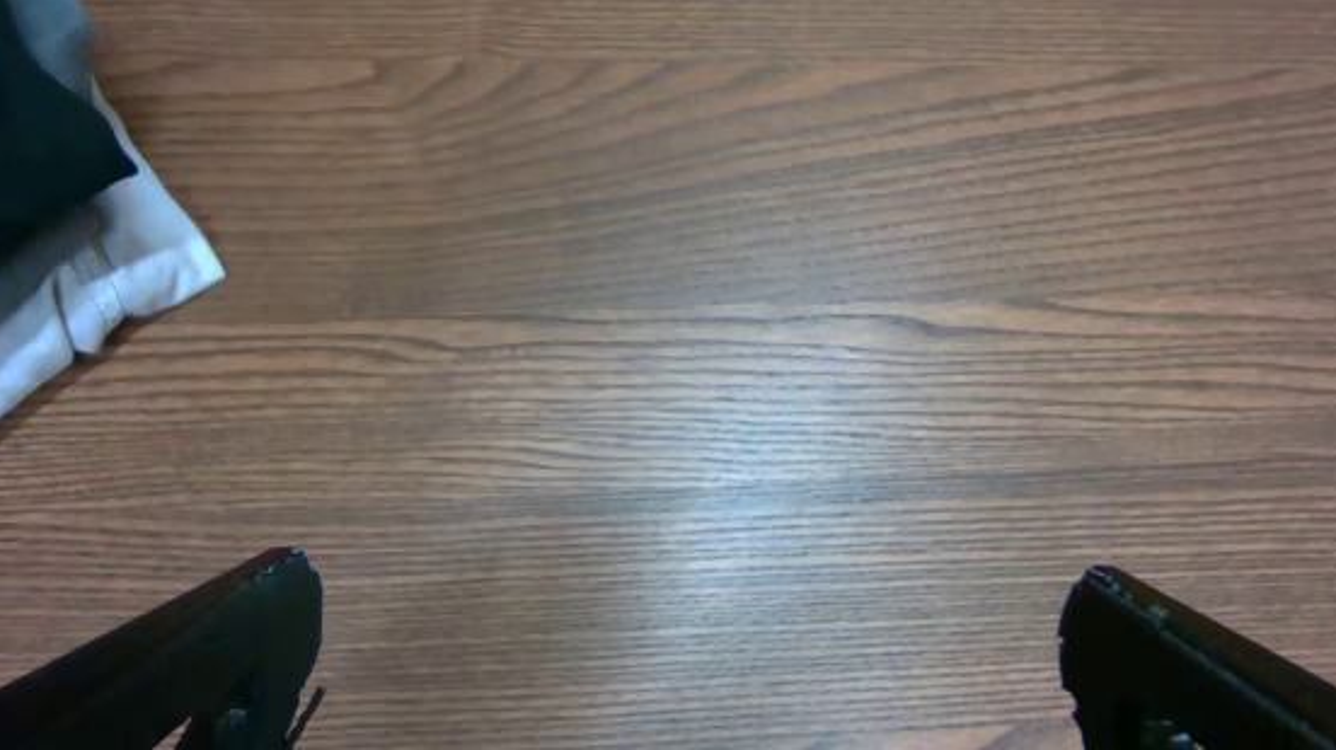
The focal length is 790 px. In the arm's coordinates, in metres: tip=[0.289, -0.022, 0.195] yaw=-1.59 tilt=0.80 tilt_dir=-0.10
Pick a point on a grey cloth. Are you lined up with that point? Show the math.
Grey cloth: at (52, 20)
Spot straight below the gripper: (640, 595)
Offset right in the picture ≈ -0.207 m
Offset up in the picture ≈ 0.179 m
Picture right, in the arm's axes = (cos(yaw), sin(yaw)) = (cos(-1.59), sin(-1.59)) = (-0.019, -1.000)
Picture up, in the arm's axes = (-sin(yaw), cos(yaw)) = (1.000, -0.019)
Move = offset right × picture right + offset up × picture up = -0.207 × (-0.019, -1.000) + 0.179 × (1.000, -0.019) = (0.183, 0.204) m
Target = tip + move = (0.289, -0.022) + (0.183, 0.204) = (0.472, 0.182) m
Length of the move = √(0.183² + 0.204²) = 0.274 m
Lined up (within 0.02 m)? 0.274 ≥ 0.02, so no
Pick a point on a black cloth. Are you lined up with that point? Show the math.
Black cloth: at (20, 146)
Spot straight below the gripper: (640, 595)
Offset right in the picture ≈ -0.180 m
Offset up in the picture ≈ 0.116 m
Picture right, in the arm's axes = (cos(yaw), sin(yaw)) = (cos(-1.59), sin(-1.59)) = (-0.019, -1.000)
Picture up, in the arm's axes = (-sin(yaw), cos(yaw)) = (1.000, -0.019)
Move = offset right × picture right + offset up × picture up = -0.180 × (-0.019, -1.000) + 0.116 × (1.000, -0.019) = (0.119, 0.178) m
Target = tip + move = (0.289, -0.022) + (0.119, 0.178) = (0.408, 0.156) m
Length of the move = √(0.119² + 0.178²) = 0.214 m
Lined up (within 0.02 m)? 0.214 ≥ 0.02, so no
